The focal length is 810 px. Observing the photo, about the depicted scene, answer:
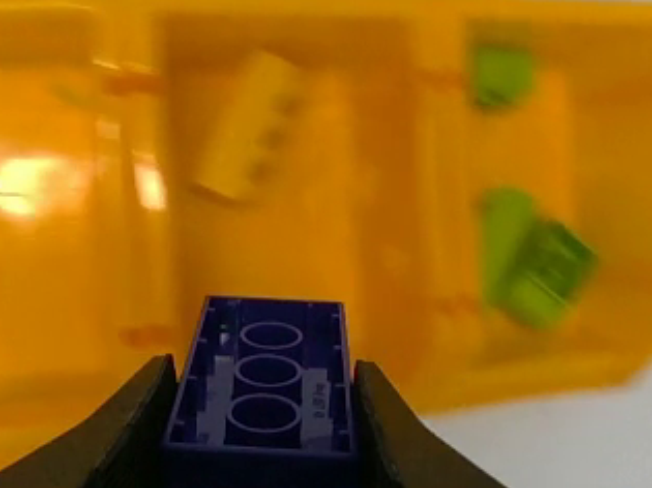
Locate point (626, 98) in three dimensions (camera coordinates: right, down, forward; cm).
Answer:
(13.9, -6.7, 38.1)

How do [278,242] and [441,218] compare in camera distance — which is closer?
[441,218]

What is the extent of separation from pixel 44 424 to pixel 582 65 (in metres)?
0.30

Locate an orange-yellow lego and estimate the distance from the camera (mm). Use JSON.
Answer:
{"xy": [251, 127], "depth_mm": 340}

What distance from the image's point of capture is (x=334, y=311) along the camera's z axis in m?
0.17

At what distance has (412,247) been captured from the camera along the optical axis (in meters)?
0.33

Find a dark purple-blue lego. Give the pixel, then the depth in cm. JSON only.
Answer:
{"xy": [259, 385], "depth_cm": 14.2}

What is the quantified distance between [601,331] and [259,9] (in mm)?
234

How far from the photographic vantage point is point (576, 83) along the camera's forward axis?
0.41m

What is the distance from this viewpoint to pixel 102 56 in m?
0.28

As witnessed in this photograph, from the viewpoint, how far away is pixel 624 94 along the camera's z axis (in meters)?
0.38

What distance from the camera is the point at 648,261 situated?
0.38 meters

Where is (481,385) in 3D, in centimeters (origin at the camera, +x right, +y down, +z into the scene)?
(6.9, 6.3, 36.2)

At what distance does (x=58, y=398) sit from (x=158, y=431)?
0.766 feet

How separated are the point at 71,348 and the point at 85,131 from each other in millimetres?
94

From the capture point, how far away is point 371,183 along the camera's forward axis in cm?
36.8

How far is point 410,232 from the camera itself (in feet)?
1.08

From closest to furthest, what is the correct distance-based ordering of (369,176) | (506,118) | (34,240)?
(34,240), (369,176), (506,118)

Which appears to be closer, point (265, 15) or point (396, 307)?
point (265, 15)
